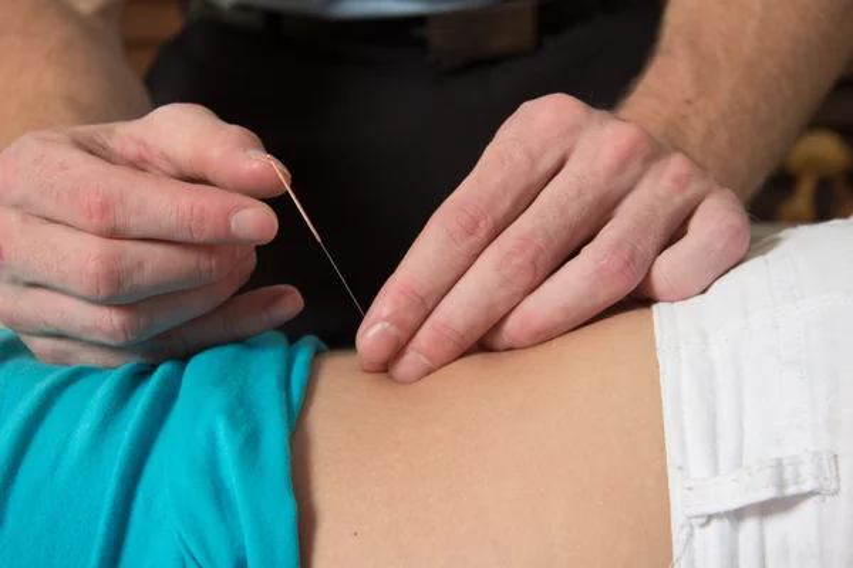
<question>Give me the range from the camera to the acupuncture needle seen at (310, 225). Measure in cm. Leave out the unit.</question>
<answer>48.7</answer>
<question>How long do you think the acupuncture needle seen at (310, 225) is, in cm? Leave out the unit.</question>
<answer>7.2</answer>
